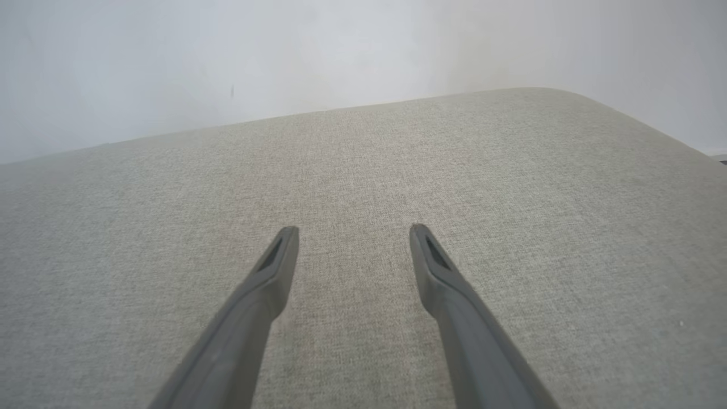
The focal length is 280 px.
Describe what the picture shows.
A gripper's grey fingers reach over an empty, woven-looking grey-beige surface with a pale wall behind it.
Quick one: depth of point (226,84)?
45 centimeters
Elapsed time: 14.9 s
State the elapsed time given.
14.9 s
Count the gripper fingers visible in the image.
There are two gripper fingers.
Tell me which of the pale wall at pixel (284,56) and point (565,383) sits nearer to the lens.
Point (565,383)
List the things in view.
Gripper fingers, grey fabric-like surface, pale wall
